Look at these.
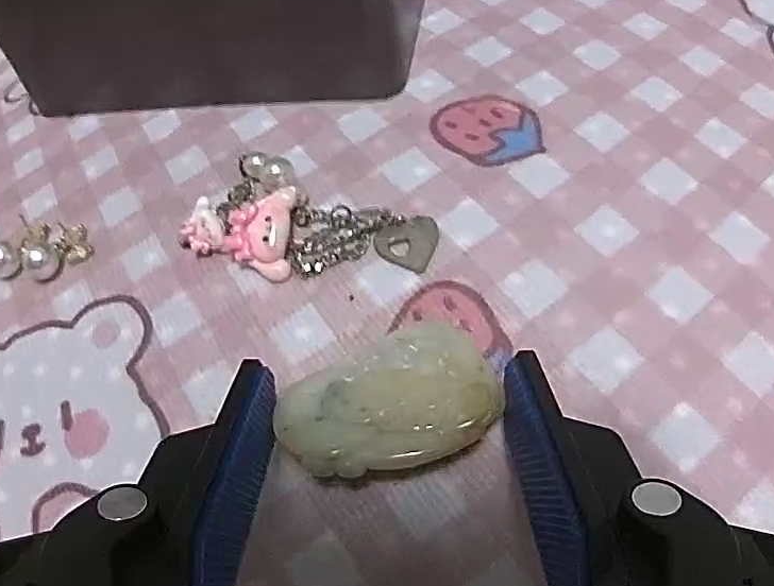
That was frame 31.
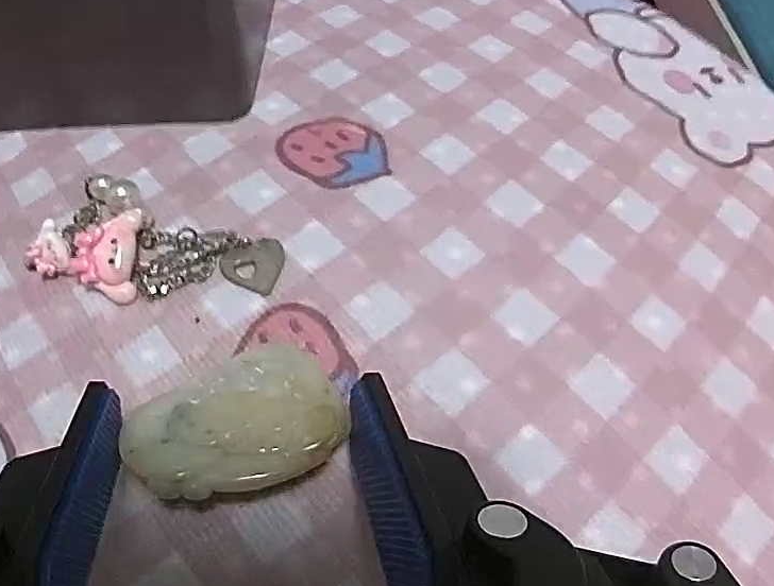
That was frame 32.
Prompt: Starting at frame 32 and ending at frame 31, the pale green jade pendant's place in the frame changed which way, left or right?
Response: right

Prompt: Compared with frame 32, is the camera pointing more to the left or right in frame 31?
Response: left

